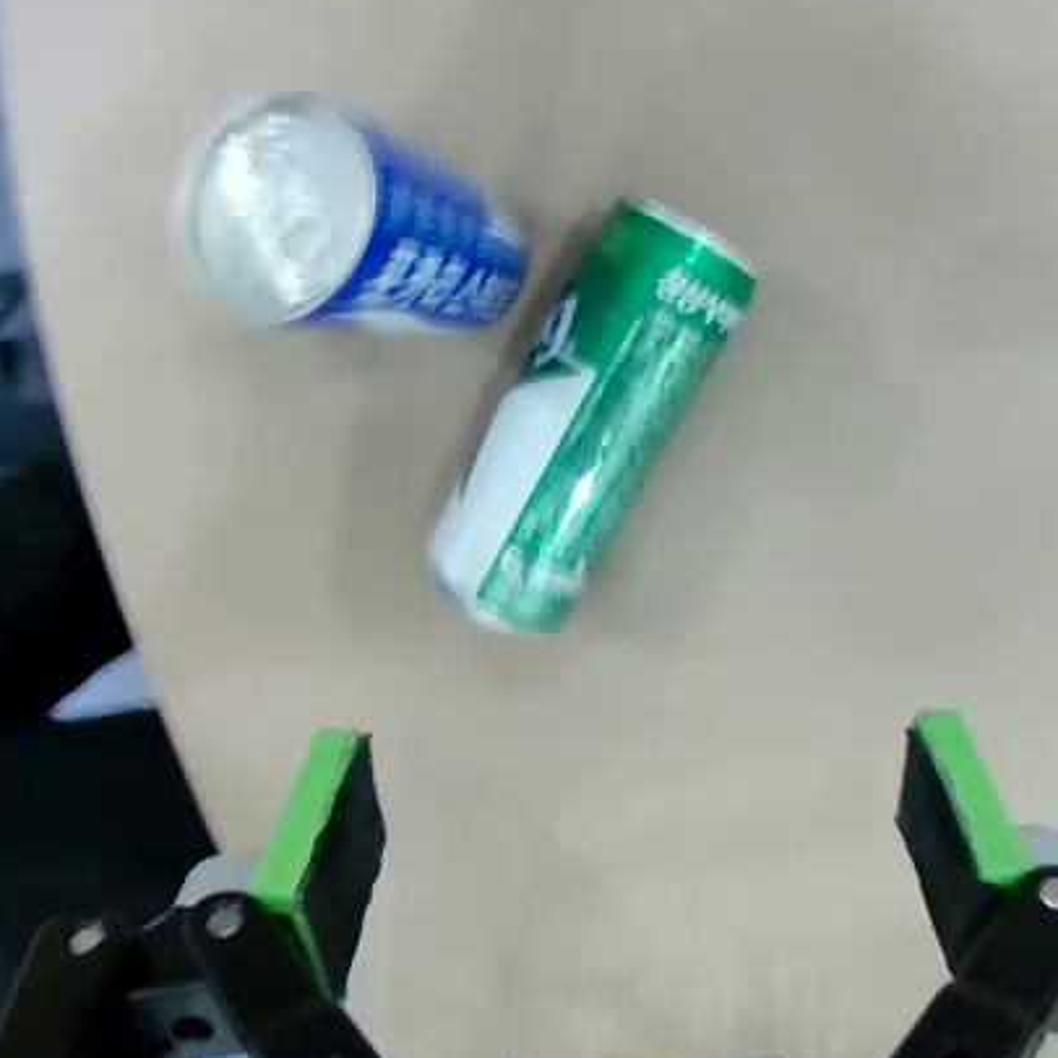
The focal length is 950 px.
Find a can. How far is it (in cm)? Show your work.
Pixel: (657, 295)
Edge pixels: (472, 616), (697, 225)
Span in pixels = √((697 - 472)² + (616 - 225)²) = 451 px
True span ≈ 13.3 cm
Depth = focal length × true span / span in pixels = 950 × 13.3 / 451 = 28.0 cm
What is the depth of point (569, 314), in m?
0.27
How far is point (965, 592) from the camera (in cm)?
31.0
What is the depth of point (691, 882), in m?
0.34
